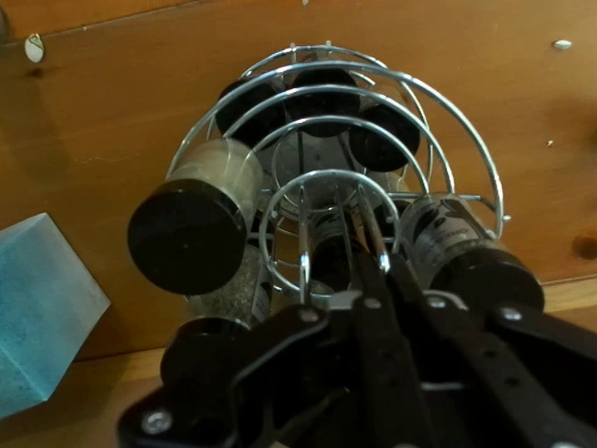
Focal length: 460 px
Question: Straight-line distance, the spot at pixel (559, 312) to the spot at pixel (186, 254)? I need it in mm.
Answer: 352 mm

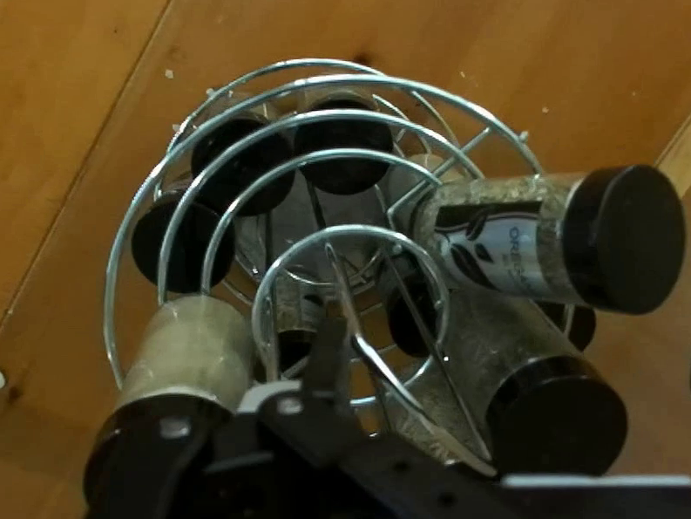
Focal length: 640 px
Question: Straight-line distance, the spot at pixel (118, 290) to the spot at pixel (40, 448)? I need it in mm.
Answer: 118 mm

